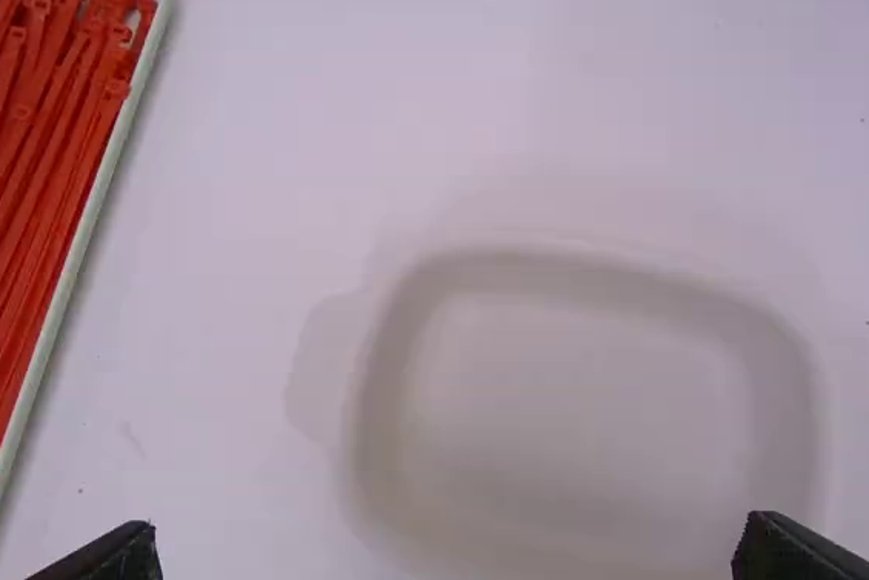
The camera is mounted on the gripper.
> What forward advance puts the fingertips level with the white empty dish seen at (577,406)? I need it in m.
0.160 m.
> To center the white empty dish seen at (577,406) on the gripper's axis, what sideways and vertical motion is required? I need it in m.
Right 0.057 m; down 0.077 m.
